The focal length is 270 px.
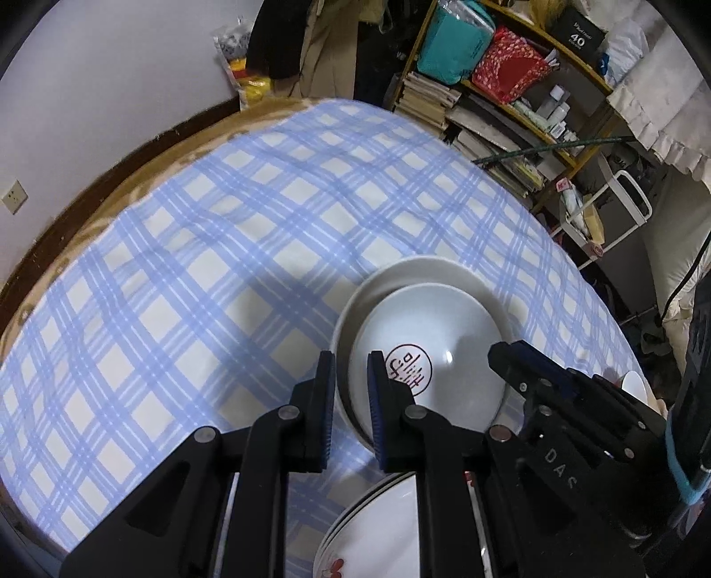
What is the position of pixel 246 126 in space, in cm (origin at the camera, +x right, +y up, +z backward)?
(-15.4, 23.7, -32.8)

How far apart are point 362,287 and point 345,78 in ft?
3.093

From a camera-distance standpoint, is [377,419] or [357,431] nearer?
[377,419]

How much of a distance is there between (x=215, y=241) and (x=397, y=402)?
0.201 meters

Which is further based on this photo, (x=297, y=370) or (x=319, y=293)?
(x=319, y=293)

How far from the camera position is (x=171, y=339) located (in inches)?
6.88

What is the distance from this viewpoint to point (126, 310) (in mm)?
171

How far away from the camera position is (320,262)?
0.734 feet

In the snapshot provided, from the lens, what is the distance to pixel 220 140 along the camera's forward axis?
302mm

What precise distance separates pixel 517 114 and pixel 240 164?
2.879 feet

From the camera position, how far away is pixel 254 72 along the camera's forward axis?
67.5cm

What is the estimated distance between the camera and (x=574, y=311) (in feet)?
0.991

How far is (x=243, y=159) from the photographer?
0.272m

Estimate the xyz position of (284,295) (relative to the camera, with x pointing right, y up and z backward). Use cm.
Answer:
(-5.2, -0.5, -20.7)

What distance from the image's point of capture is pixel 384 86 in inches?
32.73

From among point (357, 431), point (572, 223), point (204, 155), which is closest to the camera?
point (357, 431)

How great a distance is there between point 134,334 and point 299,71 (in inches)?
38.05
